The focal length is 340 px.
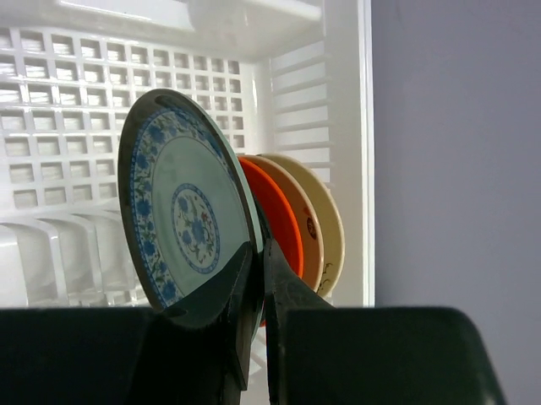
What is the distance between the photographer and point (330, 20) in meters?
0.30

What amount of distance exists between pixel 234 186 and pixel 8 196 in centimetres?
20.4

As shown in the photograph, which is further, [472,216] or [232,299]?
[472,216]

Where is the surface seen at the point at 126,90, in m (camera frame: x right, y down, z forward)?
(-0.128, -0.101, 0.292)

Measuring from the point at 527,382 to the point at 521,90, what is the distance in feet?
1.19

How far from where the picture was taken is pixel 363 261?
306mm

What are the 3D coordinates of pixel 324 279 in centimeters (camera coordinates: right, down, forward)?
(4.2, 6.1, 27.1)

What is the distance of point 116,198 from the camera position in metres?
0.29

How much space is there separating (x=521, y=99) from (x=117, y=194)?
0.42 metres

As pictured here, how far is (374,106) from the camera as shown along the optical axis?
48.8 centimetres

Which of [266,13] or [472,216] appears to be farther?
[472,216]

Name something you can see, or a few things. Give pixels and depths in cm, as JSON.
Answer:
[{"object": "orange-red plate", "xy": [283, 219], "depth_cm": 24.1}, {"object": "cream plate", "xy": [325, 219], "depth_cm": 26.4}, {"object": "patterned teal plate", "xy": [190, 219], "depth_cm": 18.7}]

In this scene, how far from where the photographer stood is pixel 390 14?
1.419 ft

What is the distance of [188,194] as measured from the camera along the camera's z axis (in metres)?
0.18

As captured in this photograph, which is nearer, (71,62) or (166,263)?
(166,263)

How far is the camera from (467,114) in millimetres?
395

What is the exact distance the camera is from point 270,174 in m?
0.26

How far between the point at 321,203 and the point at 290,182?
32 millimetres
